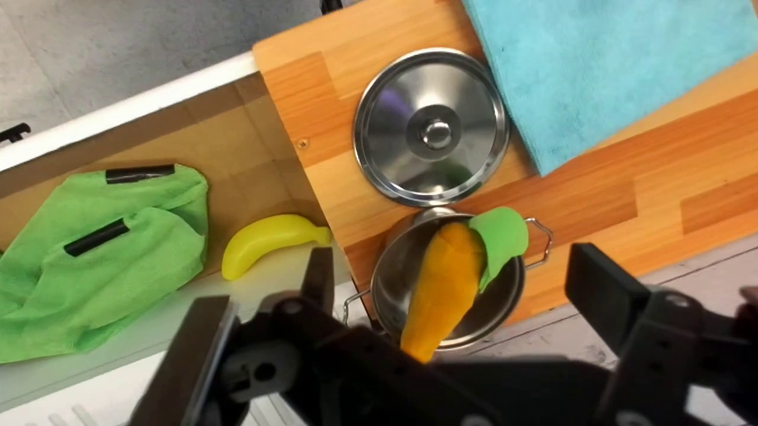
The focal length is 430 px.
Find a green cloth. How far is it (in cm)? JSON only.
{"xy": [136, 261], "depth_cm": 32.6}
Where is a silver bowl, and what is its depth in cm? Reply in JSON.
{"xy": [500, 302], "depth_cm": 28.4}
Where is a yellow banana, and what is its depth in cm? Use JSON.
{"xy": [269, 239], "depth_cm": 36.7}
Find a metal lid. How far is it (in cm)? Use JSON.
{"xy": [435, 112], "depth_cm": 26.2}
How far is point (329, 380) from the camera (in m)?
0.094
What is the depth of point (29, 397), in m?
0.309
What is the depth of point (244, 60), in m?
0.253
